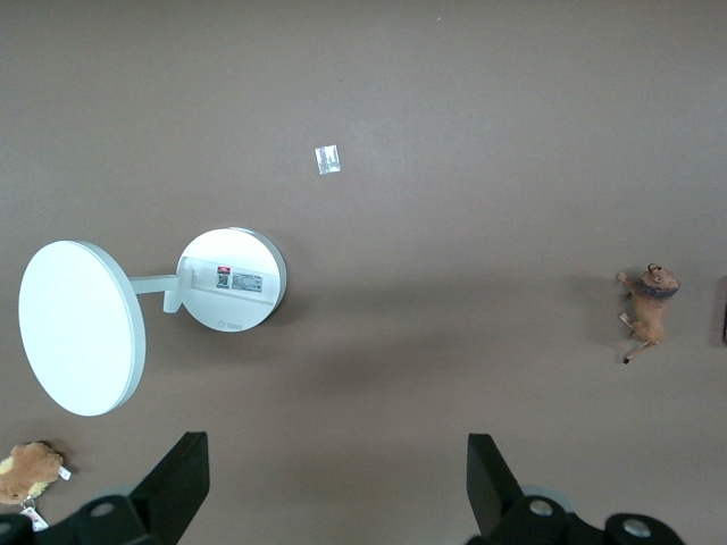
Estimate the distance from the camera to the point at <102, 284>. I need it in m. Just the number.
0.272
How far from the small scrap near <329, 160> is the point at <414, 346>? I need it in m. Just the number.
0.241
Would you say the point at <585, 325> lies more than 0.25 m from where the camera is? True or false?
true
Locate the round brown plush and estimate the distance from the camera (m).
<28, 472>, 0.546 m
